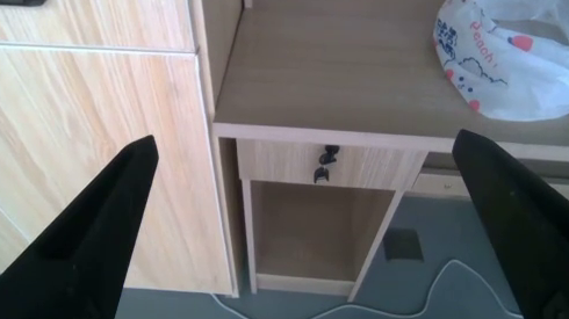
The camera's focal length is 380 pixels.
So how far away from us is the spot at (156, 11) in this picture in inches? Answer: Close to 15.6 in.
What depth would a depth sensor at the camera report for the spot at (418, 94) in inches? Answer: It's roughly 22.4 in from the lens.
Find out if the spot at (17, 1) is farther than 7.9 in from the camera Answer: yes
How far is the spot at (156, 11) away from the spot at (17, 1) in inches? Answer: I'd say 5.4 in.
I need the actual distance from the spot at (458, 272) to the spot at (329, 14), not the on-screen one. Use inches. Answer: The distance is about 31.5 in.
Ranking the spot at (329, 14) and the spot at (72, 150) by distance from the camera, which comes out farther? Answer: Probably the spot at (329, 14).
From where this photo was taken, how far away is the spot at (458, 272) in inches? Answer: Approximately 42.4 in.
